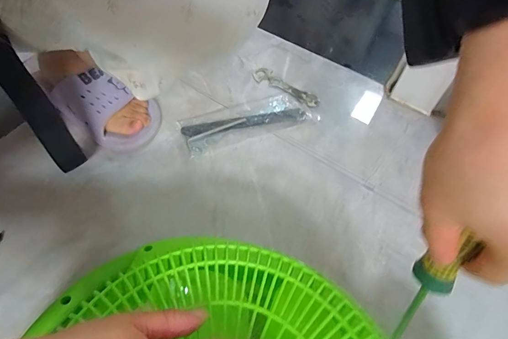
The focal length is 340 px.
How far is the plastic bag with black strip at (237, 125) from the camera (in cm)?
54.1
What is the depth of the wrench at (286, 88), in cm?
59.5
